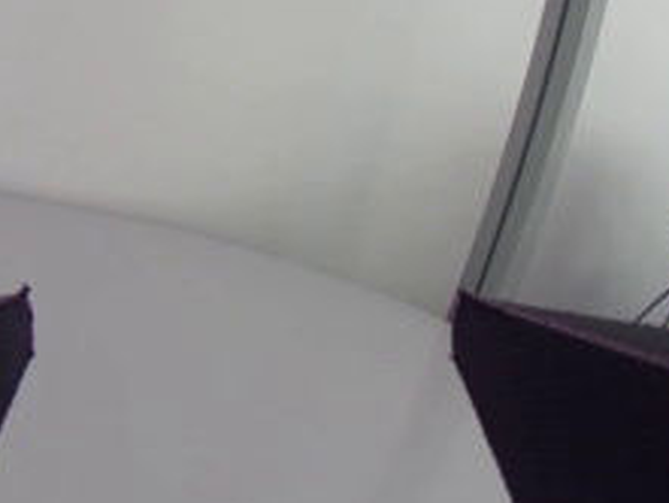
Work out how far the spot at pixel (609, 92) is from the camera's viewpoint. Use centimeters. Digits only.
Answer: 108.1
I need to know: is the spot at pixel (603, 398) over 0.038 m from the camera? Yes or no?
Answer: Yes.
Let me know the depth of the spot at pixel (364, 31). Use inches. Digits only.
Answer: 33.2
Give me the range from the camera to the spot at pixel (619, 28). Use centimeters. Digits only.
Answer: 104.5
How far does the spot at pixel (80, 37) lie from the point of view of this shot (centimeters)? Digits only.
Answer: 70.6
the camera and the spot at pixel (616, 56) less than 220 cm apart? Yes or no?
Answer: Yes.
